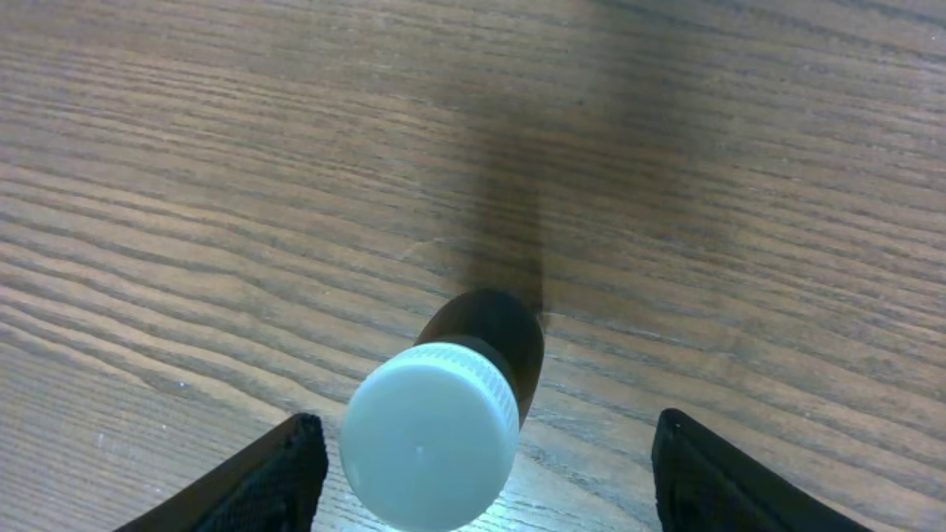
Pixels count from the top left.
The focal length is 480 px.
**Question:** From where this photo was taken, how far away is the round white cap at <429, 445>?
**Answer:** About 3.0 inches.

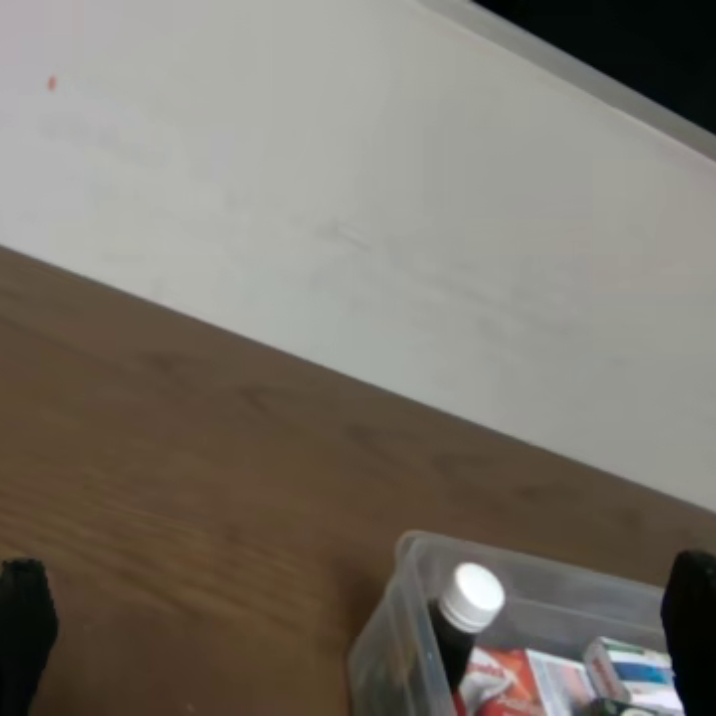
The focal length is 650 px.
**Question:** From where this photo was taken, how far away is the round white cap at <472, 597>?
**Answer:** About 13.1 inches.

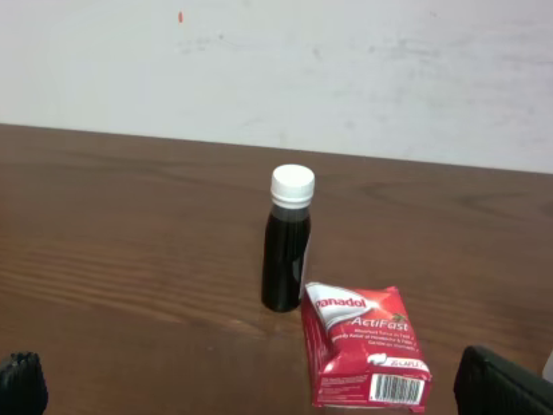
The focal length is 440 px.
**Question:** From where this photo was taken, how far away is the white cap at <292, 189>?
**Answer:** About 11.7 inches.

